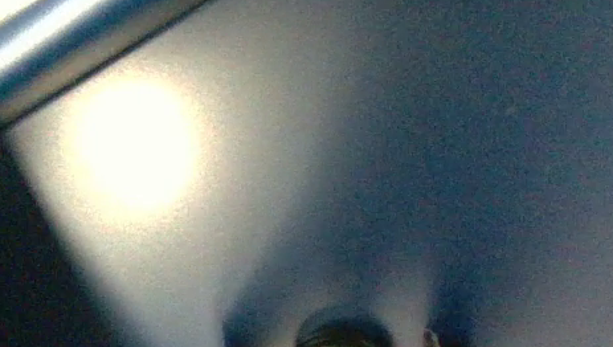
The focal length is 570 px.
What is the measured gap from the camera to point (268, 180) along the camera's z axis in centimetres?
8.7

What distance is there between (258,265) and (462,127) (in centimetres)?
3.9

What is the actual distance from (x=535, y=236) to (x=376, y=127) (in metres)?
0.029

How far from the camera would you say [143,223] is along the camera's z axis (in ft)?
0.306

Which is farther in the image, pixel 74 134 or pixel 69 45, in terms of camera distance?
pixel 74 134

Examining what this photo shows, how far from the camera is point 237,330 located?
9.9cm

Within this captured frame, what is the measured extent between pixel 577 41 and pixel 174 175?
60mm

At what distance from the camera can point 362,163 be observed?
0.083 m

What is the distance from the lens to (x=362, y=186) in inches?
3.34

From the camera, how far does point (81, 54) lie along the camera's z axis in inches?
2.82

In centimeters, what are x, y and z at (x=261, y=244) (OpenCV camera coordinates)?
(-0.7, 1.1, 9.1)

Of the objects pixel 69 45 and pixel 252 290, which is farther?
pixel 252 290

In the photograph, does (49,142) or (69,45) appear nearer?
(69,45)

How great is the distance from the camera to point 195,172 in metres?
0.088

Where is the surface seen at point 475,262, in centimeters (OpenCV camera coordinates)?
(2.6, 1.4, 8.7)

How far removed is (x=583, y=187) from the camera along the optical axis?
7.9 cm

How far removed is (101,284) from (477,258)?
0.209 feet

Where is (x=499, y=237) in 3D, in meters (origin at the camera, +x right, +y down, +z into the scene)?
(0.029, 0.010, 0.084)

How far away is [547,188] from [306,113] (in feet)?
0.119

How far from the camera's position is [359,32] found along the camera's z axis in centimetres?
7.6

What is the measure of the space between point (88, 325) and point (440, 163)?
0.069 m
